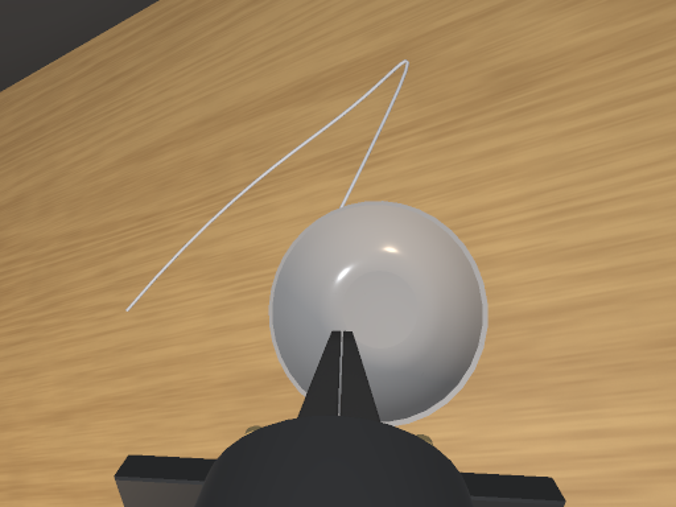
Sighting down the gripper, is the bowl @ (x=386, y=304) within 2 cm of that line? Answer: no
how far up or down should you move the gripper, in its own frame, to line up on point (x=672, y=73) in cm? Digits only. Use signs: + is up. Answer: 11.9
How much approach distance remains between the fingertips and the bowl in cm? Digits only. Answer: 10.8
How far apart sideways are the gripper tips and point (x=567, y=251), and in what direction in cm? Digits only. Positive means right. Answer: 15.7
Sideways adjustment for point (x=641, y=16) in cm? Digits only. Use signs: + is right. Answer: 22.3
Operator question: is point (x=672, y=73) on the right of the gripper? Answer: yes
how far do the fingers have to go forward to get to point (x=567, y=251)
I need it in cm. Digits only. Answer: 10.1
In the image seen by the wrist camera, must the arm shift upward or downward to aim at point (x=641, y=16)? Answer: up
